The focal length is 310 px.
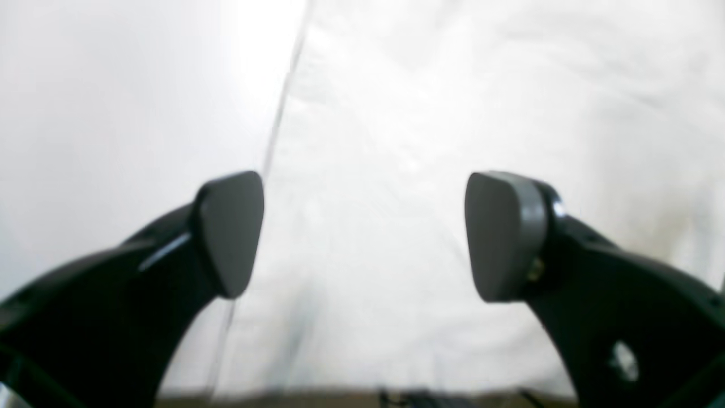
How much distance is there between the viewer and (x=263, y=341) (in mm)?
227

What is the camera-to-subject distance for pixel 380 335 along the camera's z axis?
0.263m

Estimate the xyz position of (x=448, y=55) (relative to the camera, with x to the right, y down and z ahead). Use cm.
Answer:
(6.5, -12.3, 24.8)

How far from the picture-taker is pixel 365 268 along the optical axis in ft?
0.812

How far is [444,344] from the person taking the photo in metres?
0.292

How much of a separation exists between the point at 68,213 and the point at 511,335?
0.375m

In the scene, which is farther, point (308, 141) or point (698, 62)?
point (698, 62)

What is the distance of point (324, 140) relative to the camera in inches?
8.76

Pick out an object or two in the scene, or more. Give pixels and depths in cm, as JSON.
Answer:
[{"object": "t-shirt", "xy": [453, 114], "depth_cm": 25.5}]

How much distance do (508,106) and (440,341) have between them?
0.224 meters

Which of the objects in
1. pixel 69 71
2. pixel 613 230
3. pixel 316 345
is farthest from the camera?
pixel 613 230

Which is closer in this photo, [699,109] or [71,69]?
[71,69]

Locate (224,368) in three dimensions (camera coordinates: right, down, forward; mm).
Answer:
(-104, 116, 220)

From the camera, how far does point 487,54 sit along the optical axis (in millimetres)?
260

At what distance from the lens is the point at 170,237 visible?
6.6 cm

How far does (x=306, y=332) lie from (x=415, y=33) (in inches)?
9.68

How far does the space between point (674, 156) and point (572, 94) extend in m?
0.189

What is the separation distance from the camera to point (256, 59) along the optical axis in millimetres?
201
